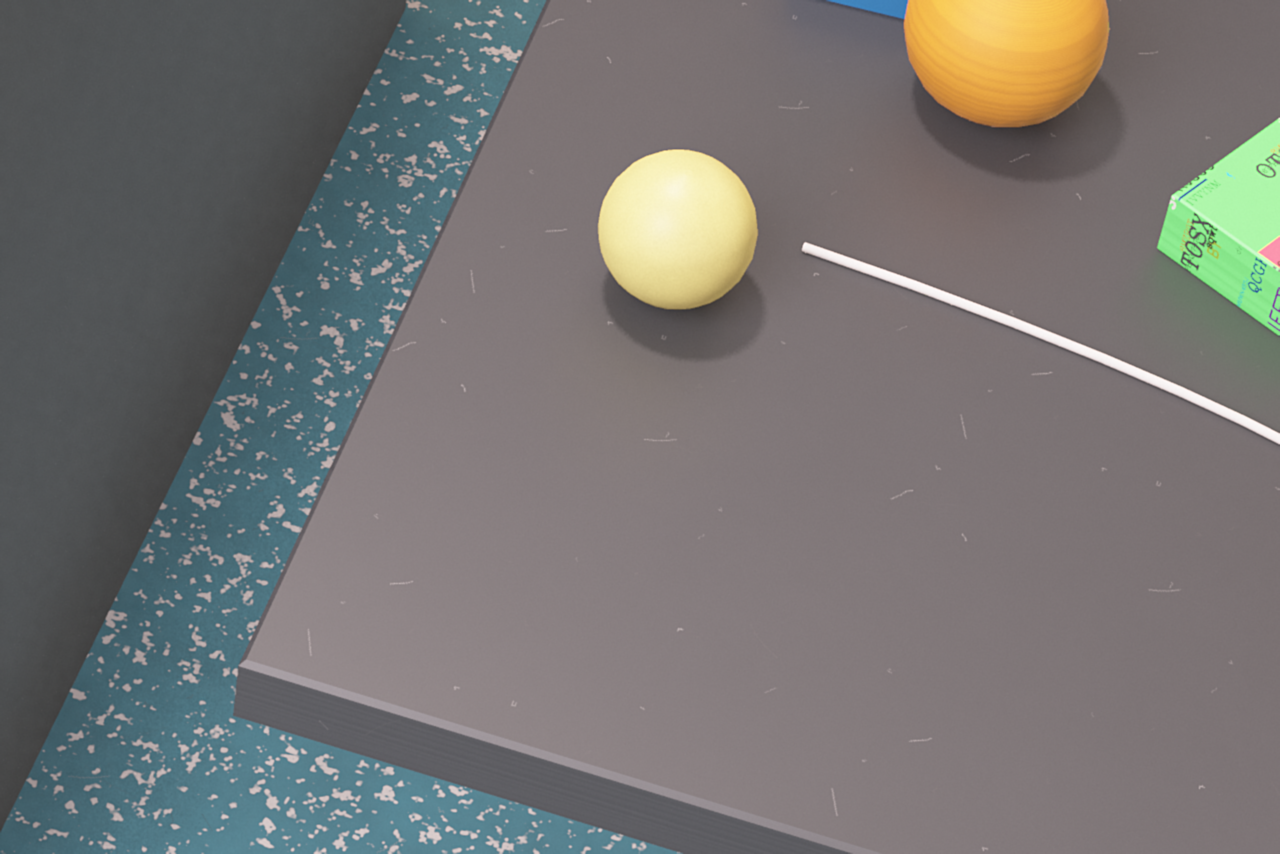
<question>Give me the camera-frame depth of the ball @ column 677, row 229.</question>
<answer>I'd estimate 1.82 m.</answer>
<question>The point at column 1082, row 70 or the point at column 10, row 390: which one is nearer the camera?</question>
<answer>It's the point at column 1082, row 70.</answer>
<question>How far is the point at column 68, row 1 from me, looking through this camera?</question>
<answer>Around 2.20 m.</answer>
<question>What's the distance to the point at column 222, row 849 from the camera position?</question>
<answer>2.58 m from the camera.</answer>
